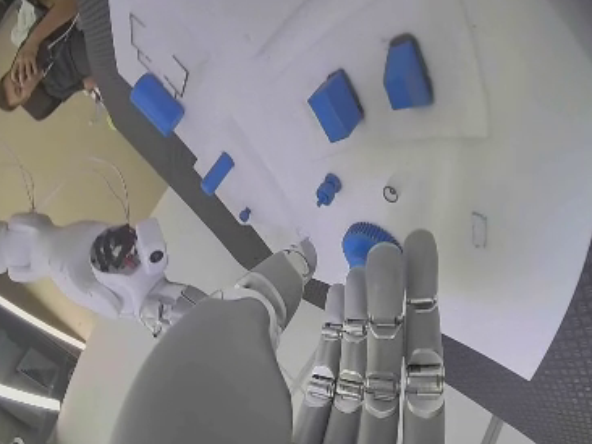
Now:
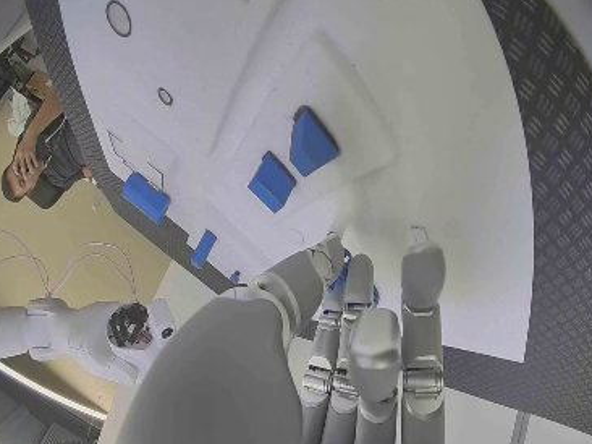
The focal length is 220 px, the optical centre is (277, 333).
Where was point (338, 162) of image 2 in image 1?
[424, 113]
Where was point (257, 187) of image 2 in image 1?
[322, 104]
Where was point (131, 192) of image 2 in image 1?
[141, 95]
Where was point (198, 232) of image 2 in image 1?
[212, 154]
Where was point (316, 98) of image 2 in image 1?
[425, 32]
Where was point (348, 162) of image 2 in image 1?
[434, 117]
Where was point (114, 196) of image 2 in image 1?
[117, 103]
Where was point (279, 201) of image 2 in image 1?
[344, 129]
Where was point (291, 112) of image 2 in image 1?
[390, 35]
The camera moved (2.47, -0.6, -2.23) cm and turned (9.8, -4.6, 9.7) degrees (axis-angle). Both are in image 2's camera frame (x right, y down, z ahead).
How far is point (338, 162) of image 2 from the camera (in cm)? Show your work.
In image 1: (424, 113)
Lens distortion: too large to triangulate
Estimated depth ≈ 9.1 cm
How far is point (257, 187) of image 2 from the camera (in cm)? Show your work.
In image 1: (322, 104)
Lens distortion: too large to triangulate
Estimated depth ≈ 11.1 cm
